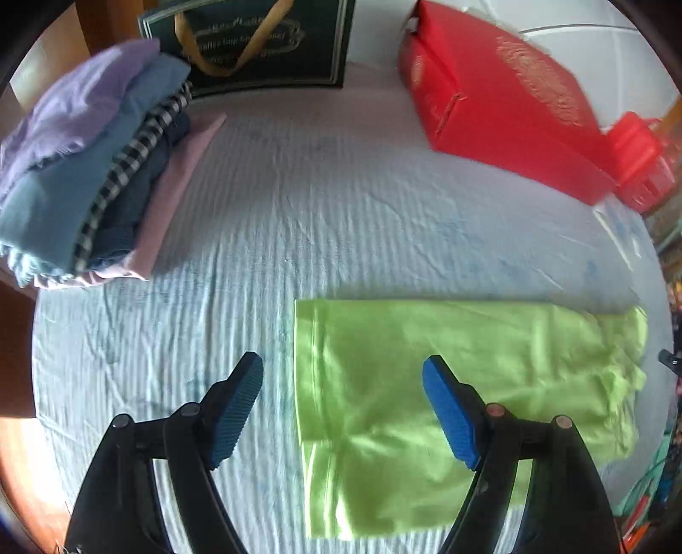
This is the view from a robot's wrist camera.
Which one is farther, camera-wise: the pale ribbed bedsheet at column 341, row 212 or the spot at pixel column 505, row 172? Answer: It's the spot at pixel column 505, row 172.
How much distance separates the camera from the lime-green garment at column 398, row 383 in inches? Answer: That's 7.3 in.
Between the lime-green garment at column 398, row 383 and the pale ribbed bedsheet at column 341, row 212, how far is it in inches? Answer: Around 6.0 in.
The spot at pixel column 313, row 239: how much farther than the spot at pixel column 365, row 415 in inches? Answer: 1.6 in farther.
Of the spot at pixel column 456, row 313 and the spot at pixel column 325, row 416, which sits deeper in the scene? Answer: The spot at pixel column 456, row 313 is further.
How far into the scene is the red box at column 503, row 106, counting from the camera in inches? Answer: I'd estimate 7.1 in.
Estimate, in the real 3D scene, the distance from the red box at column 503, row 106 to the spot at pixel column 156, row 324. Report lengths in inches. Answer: approx 15.2 in
